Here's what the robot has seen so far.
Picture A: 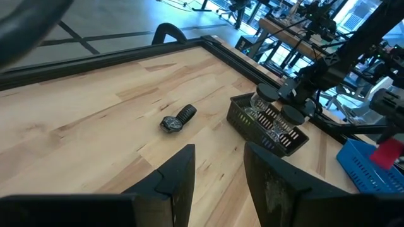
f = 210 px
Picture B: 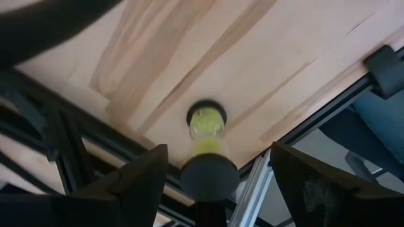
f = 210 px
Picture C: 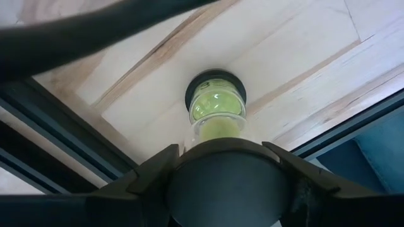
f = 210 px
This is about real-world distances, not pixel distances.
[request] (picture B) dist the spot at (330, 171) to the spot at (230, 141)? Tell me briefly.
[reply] ~19.1 cm
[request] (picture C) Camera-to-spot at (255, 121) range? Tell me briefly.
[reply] Roughly 17.4 cm.
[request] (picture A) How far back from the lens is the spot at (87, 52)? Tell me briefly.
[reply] Looks like 186.0 cm.
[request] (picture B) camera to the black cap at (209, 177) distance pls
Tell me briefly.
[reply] Close to 15.5 cm.
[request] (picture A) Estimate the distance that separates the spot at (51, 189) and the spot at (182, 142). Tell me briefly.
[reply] 18.6 cm or so.
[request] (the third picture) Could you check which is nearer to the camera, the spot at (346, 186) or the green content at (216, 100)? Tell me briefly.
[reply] The spot at (346, 186) is nearer the lens.
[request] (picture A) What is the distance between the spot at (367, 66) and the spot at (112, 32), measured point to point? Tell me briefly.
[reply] Around 254.4 cm, point to point.
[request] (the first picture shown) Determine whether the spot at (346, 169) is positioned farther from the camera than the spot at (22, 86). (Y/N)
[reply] Y
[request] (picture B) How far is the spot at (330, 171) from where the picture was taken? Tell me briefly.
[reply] I'd say 7.2 cm.
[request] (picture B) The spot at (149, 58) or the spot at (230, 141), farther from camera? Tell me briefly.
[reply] Looks like the spot at (230, 141).
